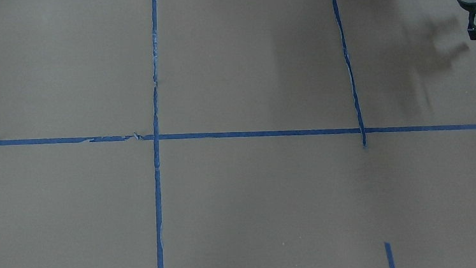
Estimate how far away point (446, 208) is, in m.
0.806
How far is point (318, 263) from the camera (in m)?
0.756
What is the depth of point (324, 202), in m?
0.802
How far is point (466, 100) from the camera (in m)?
0.894
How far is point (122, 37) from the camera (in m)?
0.920
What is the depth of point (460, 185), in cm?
82.4
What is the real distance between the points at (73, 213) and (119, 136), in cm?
15.8
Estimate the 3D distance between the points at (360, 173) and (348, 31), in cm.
31.0
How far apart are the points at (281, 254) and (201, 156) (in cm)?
21.9
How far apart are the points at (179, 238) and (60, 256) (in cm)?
20.3
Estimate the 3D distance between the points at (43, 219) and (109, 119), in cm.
21.3
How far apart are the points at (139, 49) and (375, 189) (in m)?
0.527
